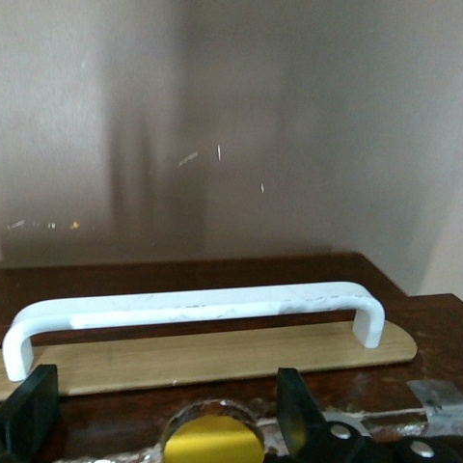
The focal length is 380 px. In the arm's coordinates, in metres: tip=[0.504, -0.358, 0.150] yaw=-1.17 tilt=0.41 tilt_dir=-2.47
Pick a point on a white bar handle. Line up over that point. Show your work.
White bar handle: pixel (198, 307)
Spot straight below the gripper: (167, 376)
Offset right in the image ≈ 0.014 m
Offset up in the image ≈ 0.035 m
Image right, in the arm's axes = (cos(yaw), sin(yaw)) = (cos(-1.17), sin(-1.17)) = (0.390, -0.921)
Image up, in the arm's axes = (-sin(yaw), cos(yaw)) = (0.921, 0.390)
Move = offset right × image right + offset up × image up = 0.014 × (0.390, -0.921) + 0.035 × (0.921, 0.390) = (0.038, 0.001) m
Target = tip + move = (0.504, -0.358) + (0.038, 0.001) = (0.542, -0.357) m
Distance to move = √(0.038² + 0.001²) = 0.038 m
Already lined up (within 0.02 m)? 0.038 ≥ 0.02, so no
